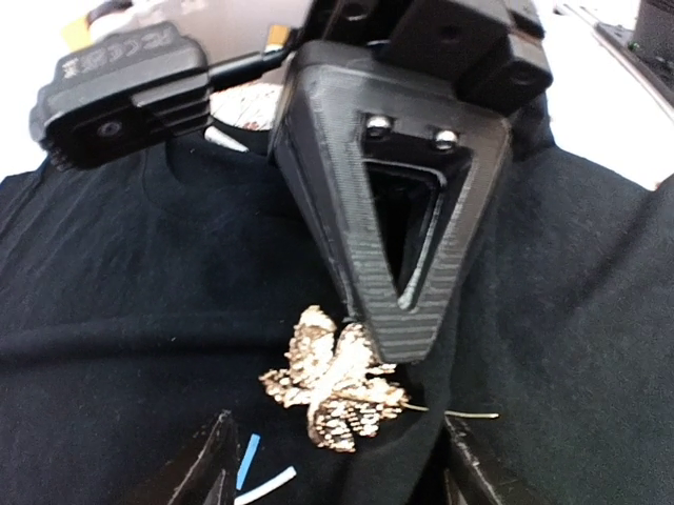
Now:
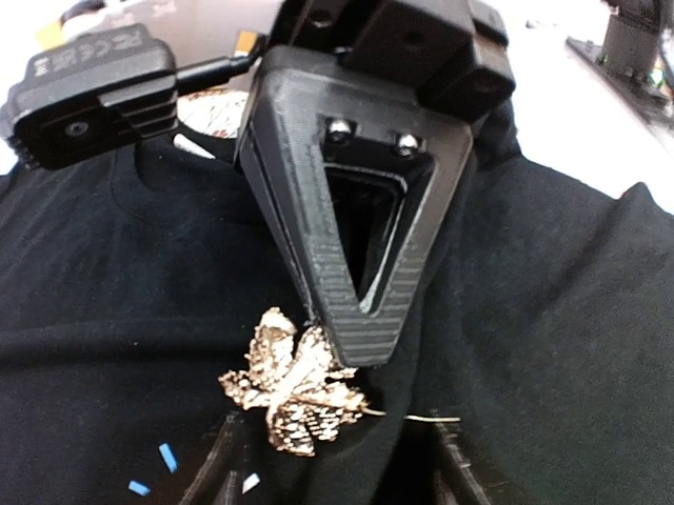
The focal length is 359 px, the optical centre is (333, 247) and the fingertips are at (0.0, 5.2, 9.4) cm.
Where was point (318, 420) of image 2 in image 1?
[358, 416]
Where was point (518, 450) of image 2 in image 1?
[550, 447]
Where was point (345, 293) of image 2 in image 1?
[385, 289]
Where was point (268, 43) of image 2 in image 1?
[300, 37]
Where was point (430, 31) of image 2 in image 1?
[466, 24]
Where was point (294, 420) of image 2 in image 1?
[334, 416]
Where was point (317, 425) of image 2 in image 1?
[357, 421]
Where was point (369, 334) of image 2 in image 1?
[408, 330]
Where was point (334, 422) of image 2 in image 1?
[374, 417]
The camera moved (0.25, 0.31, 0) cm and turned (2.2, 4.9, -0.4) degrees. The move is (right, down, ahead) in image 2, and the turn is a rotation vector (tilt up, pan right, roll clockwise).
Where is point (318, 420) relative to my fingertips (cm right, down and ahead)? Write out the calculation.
Match in image 1: (358, 416)
Lens distortion: large, but it has little effect on this depth
Without the rotation = (358, 416) rotated by (-2.2, -4.9, 0.4) degrees = (326, 433)
Disparity in y = 433 - 420 = 13 px
Pixels from centre = 433 - 247 = 186 px
Depth = (focal length · move down - pixels from centre · move ahead) / disparity = (359 · 0.31 - 186 · 0) / 13 = (111.29 - 0) / 13 = 111.29 / 13 = 8.6 cm
Right of the camera ≈ -0.4 cm
Down from the camera ≈ 4.5 cm
Offset = (right, down, depth) - fingertips = (-0.4, 4.5, 8.6) - (0.0, 5.2, 9.4) = (-0.4, -0.7, -0.8) cm
If I closed now, would that point be between the fingertips? maybe
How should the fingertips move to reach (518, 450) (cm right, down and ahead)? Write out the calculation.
Match in image 1: (550, 447)
Lens distortion: too large to triangulate
Estimated depth ≈ 9.1 cm
Right of the camera ≈ 5.9 cm
Down from the camera ≈ 6.4 cm
Offset = (right, down, depth) - fingertips = (5.9, 6.4, 9.1) - (0.0, 5.2, 9.4) = (5.9, 1.2, -0.3) cm
If I closed now, would that point be between the fingertips? no
